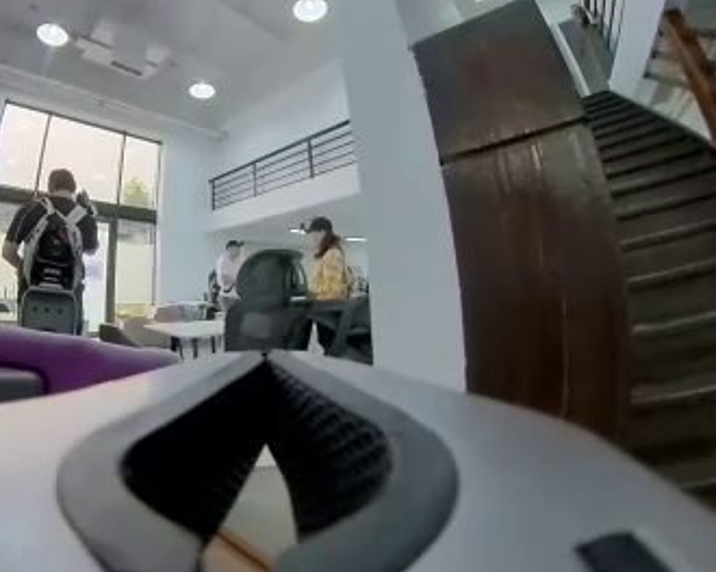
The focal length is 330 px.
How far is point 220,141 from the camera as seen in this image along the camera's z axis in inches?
231.17

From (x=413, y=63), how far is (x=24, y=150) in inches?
241.38

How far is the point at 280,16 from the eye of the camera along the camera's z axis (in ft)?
11.947

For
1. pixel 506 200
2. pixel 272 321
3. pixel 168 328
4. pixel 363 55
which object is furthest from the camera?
pixel 168 328

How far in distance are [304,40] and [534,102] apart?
546.2 cm

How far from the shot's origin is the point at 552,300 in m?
0.255

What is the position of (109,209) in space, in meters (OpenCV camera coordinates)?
(-4.169, -1.121, 4.471)

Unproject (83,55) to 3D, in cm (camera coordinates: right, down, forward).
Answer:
(-411.8, -338.0, 305.6)

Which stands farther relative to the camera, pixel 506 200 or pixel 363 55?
pixel 363 55

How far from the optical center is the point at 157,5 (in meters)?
2.831

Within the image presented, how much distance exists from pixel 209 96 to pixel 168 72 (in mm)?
883

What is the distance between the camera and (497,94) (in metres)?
0.255

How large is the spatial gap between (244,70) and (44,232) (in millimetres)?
4981

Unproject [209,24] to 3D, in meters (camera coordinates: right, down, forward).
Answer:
(-2.017, -3.733, 3.434)

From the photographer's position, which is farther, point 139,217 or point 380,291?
point 139,217

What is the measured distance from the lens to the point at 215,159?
5950 millimetres

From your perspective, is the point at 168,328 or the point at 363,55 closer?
the point at 363,55

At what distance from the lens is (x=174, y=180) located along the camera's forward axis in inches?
208.51

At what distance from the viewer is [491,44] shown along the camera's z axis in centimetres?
24.9

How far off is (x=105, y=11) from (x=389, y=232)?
5.402 m

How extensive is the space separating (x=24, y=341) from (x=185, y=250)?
621.0cm

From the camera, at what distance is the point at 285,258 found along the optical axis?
0.956 metres

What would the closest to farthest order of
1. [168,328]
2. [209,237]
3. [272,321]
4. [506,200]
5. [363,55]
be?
[506,200] → [363,55] → [272,321] → [168,328] → [209,237]
